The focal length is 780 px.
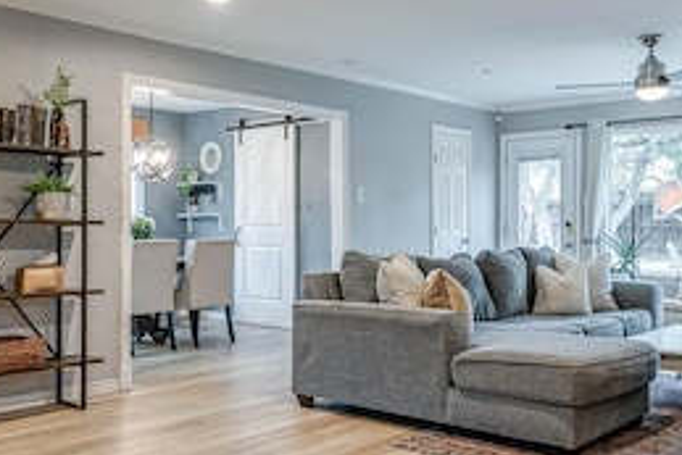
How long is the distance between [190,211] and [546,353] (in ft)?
22.0

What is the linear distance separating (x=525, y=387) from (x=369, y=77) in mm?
4257

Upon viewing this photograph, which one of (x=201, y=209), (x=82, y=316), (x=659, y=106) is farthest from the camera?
(x=201, y=209)

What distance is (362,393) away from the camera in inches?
181

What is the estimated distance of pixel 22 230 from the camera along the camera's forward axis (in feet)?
15.9

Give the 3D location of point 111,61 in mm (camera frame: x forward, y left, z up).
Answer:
(5361, 1580, 1138)

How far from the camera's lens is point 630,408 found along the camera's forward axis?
167 inches

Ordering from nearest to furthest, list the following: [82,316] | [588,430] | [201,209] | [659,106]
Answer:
1. [588,430]
2. [82,316]
3. [659,106]
4. [201,209]

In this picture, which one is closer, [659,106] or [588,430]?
[588,430]

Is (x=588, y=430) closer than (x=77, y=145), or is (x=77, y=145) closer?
(x=588, y=430)

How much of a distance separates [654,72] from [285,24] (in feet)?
8.43

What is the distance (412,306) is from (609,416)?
1.25m

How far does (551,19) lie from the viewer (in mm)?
5344

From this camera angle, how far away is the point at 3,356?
4.47 meters

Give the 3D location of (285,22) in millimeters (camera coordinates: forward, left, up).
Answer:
(5464, 389, 1428)

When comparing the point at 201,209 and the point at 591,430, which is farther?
the point at 201,209

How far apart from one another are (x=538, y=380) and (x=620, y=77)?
4397mm

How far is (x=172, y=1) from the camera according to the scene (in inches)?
193

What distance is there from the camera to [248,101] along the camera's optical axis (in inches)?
253

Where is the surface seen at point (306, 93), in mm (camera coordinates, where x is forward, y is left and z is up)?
(6903, 307, 1180)

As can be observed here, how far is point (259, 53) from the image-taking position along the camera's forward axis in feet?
20.8

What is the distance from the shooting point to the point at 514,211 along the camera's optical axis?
363 inches

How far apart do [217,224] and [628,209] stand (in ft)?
15.7
